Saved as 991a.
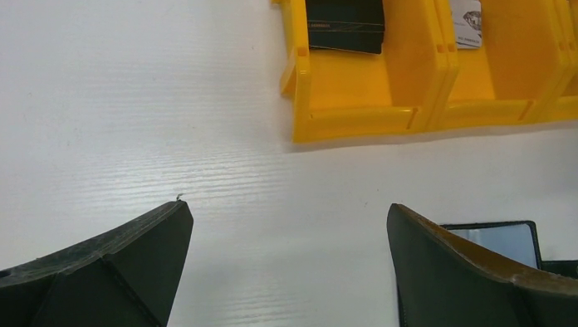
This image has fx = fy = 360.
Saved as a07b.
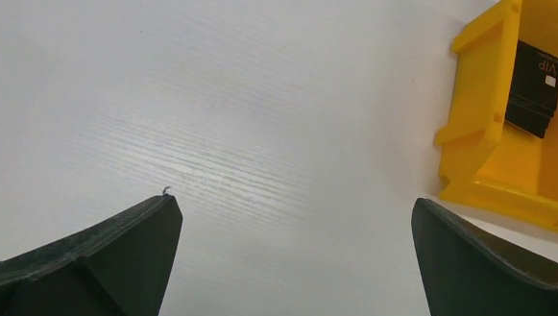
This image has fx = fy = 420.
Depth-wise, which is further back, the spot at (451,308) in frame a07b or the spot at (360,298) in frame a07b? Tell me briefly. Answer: I'd go with the spot at (360,298) in frame a07b.
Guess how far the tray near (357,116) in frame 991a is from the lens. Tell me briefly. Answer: Close to 29 cm.
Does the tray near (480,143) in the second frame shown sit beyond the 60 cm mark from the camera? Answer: No.
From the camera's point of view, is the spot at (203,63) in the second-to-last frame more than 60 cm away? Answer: No.
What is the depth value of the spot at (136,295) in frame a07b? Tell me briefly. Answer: About 12 cm from the camera.
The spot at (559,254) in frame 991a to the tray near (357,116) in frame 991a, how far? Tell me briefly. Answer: Roughly 27 cm.
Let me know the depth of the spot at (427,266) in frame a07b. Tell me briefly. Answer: 12 cm.
